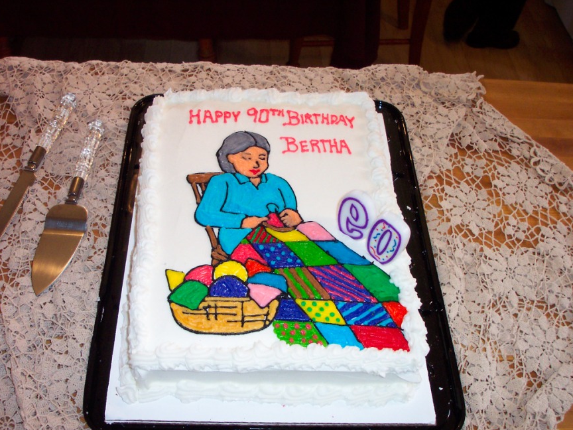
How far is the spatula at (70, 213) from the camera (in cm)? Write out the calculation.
Edges: (103, 130), (31, 284)
Physical span: about 21.6 cm
Span in the image = sqrt((103 - 31)^2 + (284 - 130)^2) = 170 px
Focal length: about 660 px
Depth = focal length * physical span / span in the image = 660 * 21.6 / 170 = 83.9 cm
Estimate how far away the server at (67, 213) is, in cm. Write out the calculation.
Edges: (103, 132), (31, 284)
Physical span: about 21.4 cm
Span in the image = sqrt((103 - 31)^2 + (284 - 132)^2) = 168 px
Depth = focal length * physical span / span in the image = 660 * 21.4 / 168 = 84.1 cm
